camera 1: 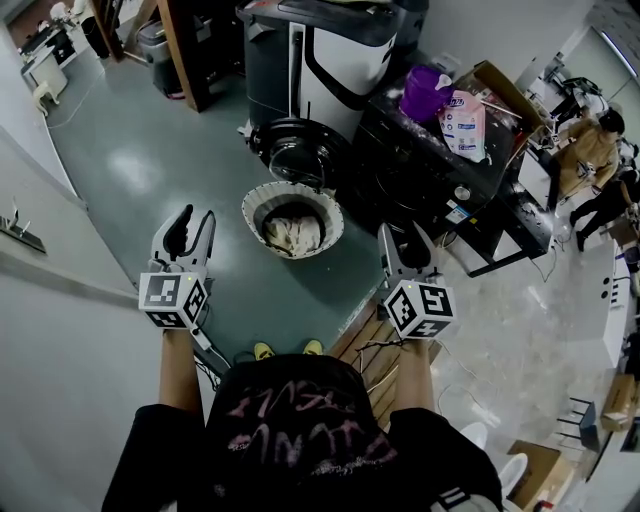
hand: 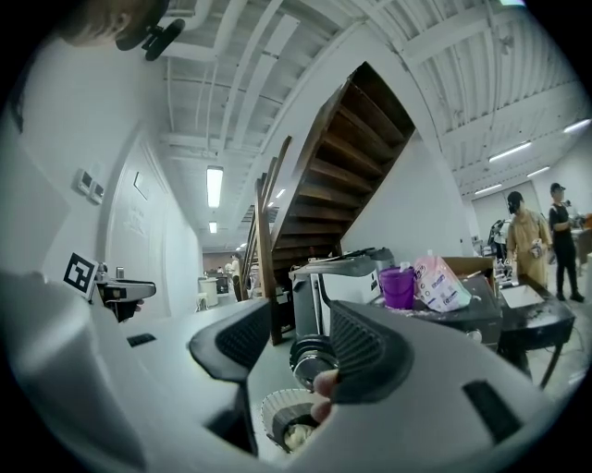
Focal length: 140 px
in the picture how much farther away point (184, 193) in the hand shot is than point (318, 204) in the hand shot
0.52 meters

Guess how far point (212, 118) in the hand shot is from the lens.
0.87 meters

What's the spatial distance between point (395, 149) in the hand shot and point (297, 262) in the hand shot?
2.20 meters

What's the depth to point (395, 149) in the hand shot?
1.44 meters

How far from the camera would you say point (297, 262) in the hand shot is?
2.27 meters

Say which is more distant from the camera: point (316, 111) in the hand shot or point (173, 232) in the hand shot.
Point (173, 232) in the hand shot

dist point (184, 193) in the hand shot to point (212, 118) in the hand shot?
2.06 meters

